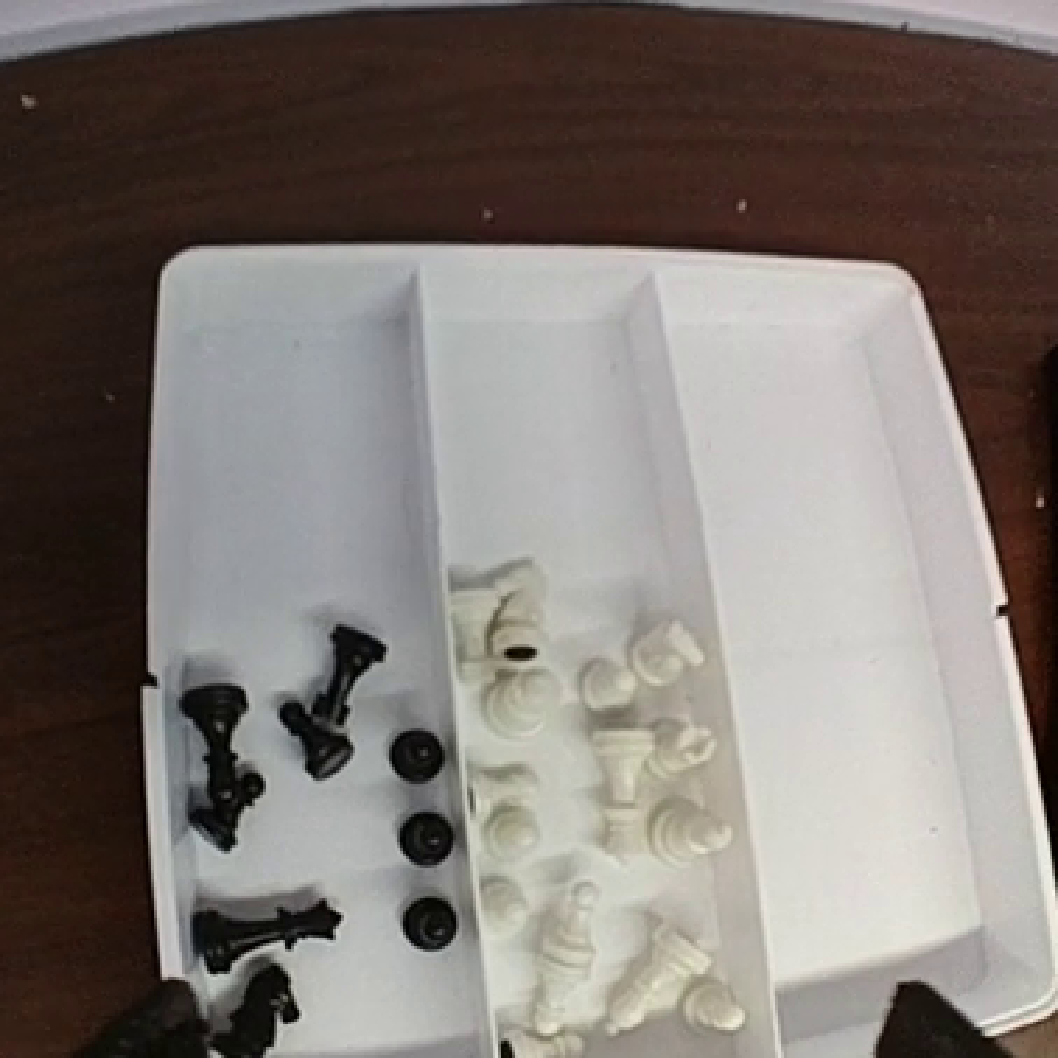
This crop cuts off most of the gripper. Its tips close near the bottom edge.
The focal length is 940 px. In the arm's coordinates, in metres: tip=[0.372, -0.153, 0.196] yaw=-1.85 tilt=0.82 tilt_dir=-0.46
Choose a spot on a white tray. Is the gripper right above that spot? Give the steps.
White tray: pixel (815, 415)
Spot straight below the gripper: (426, 960)
Offset right in the picture ≈ 0.138 m
Offset up in the picture ≈ 0.191 m
Picture right, in the arm's axes = (cos(yaw), sin(yaw)) = (cos(-1.85), sin(-1.85)) = (-0.276, -0.961)
Picture up, in the arm's axes = (-sin(yaw), cos(yaw)) = (0.961, -0.276)
Move = offset right × picture right + offset up × picture up = 0.138 × (-0.276, -0.961) + 0.191 × (0.961, -0.276) = (0.145, -0.185) m
Goal = tip + move = (0.372, -0.153) + (0.145, -0.185) = (0.517, -0.338) m
Length of the move = √(0.145² + (-0.185)²) = 0.235 m
Lined up (within 0.02 m)? 0.235 ≥ 0.02, so no
